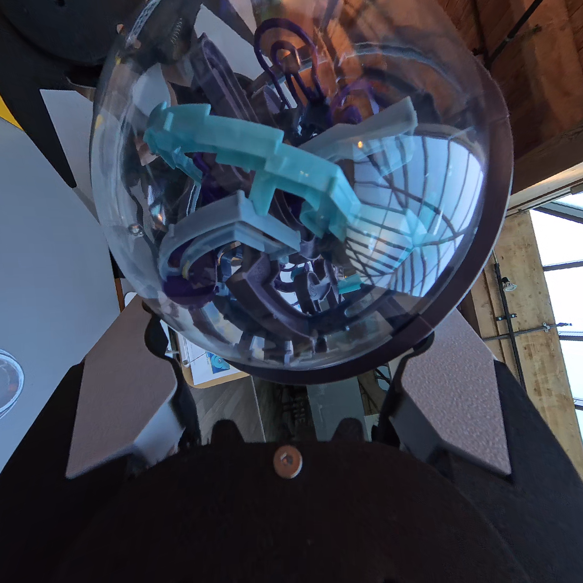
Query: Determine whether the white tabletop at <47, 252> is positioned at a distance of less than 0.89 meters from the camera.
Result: Yes.
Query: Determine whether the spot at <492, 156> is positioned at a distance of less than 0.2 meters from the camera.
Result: Yes.
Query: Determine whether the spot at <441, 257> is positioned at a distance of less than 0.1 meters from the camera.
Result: Yes.
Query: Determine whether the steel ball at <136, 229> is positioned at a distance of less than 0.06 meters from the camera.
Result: No.
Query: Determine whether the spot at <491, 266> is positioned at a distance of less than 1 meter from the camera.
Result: No.
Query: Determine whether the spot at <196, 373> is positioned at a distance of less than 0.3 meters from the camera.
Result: No.
